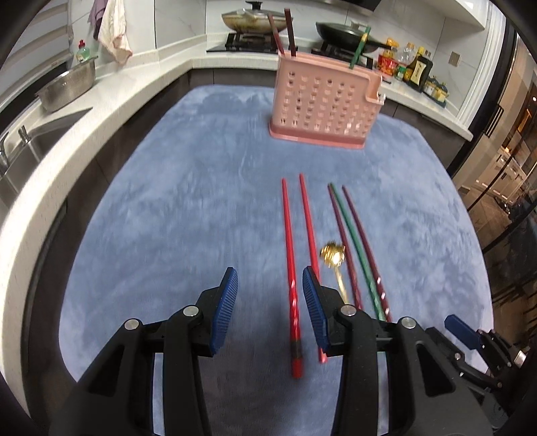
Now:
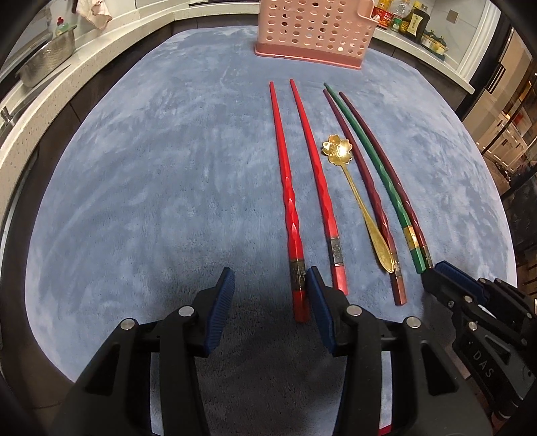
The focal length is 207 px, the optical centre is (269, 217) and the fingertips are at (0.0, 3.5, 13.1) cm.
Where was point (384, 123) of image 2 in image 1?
[377, 215]
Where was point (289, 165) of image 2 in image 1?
[294, 269]
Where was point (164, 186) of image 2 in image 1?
[200, 280]
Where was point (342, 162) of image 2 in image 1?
[335, 265]
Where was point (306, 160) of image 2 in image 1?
[308, 264]
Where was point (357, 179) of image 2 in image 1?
[345, 278]
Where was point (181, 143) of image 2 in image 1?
[211, 242]
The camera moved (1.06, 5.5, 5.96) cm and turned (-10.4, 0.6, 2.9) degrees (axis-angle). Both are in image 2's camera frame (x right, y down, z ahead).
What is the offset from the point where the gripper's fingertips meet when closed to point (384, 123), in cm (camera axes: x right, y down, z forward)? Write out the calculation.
In image 1: (377, 215)
Lens distortion: too large to triangulate
Estimated depth ≈ 19.9 cm
Right of the camera ≈ 13.7 cm
Down from the camera ≈ -11.2 cm
From the fingertips = (right, down, depth) − fingertips = (13.7, -11.2, 19.9) − (0.0, 3.5, 13.1) = (13.7, -14.7, 6.8) cm
Between the fingers? no
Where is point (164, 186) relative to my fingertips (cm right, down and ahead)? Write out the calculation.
In image 1: (200, 280)
Lens distortion: too large to triangulate
Estimated depth ≈ 14.1 cm
Right of the camera ≈ -7.9 cm
Down from the camera ≈ -2.4 cm
From the fingertips = (right, down, depth) − fingertips = (-7.9, -2.4, 14.1) − (0.0, 3.5, 13.1) = (-7.9, -5.9, 1.0) cm
Between the fingers? no
